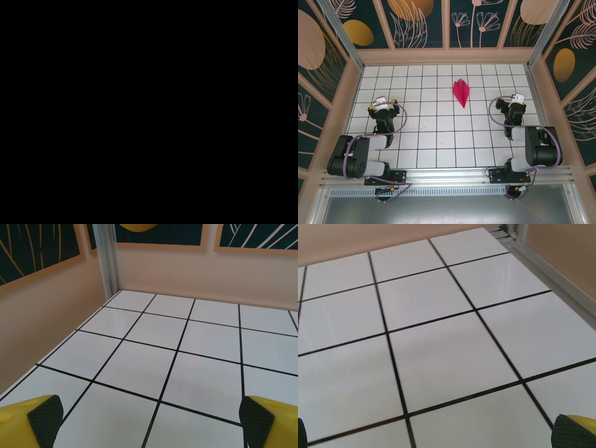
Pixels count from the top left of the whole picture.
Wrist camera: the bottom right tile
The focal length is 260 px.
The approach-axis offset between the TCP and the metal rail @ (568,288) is 0.224 meters.
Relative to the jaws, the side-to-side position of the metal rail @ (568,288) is 0.167 meters to the right.
